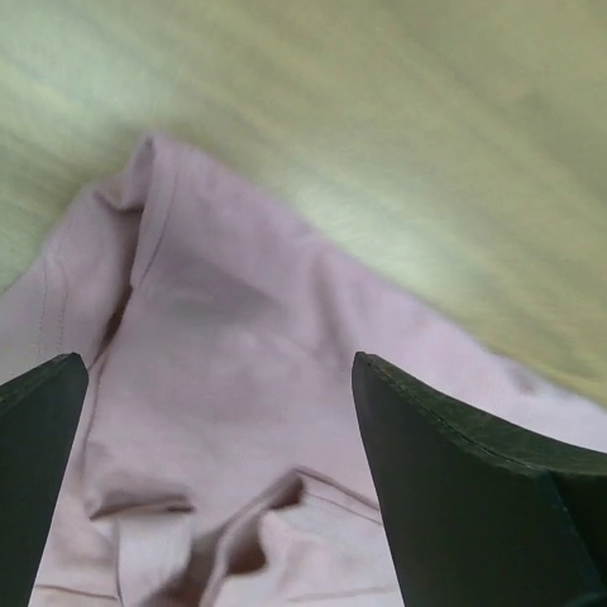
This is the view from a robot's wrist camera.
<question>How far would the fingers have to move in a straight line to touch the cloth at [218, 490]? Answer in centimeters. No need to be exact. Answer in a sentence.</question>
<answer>I estimate 11 cm.</answer>
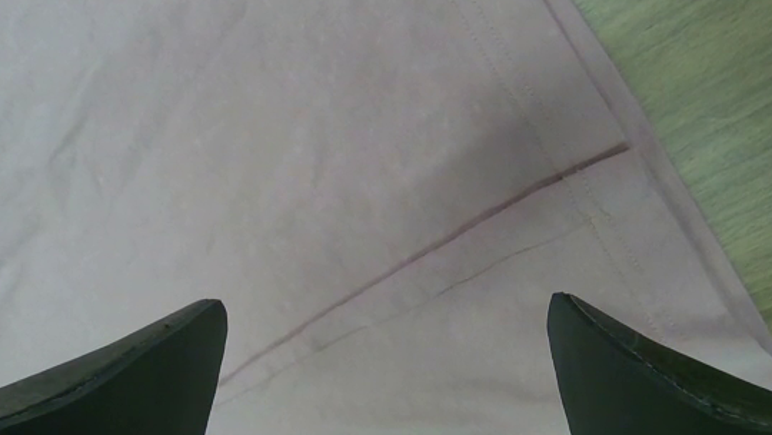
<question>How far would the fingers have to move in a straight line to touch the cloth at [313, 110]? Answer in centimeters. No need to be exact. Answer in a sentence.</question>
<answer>I estimate 10 cm.</answer>
